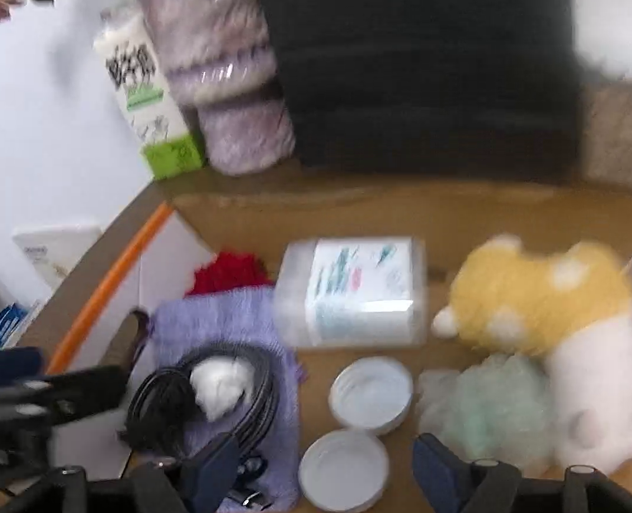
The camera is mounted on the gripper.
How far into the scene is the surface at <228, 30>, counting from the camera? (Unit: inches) 14.5 in
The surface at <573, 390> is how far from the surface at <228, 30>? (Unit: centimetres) 39.2 cm
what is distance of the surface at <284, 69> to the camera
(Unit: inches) 14.9 in
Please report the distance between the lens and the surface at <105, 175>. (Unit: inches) 29.1 in
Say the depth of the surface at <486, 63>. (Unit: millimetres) 309 mm
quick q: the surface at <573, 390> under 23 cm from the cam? Yes
